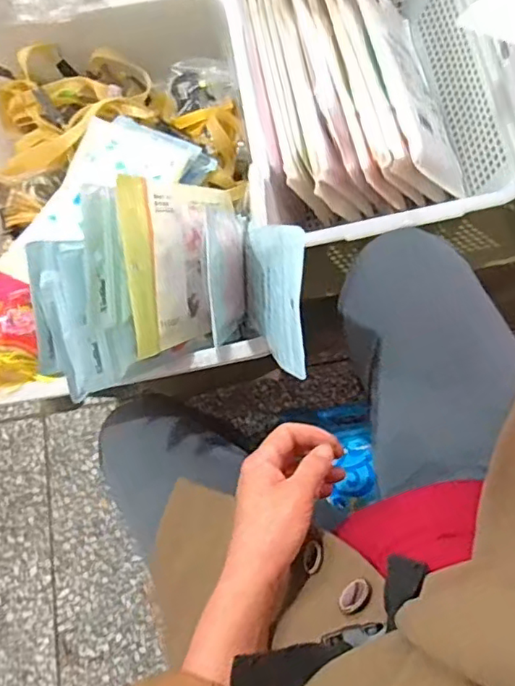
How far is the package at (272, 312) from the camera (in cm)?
47.7
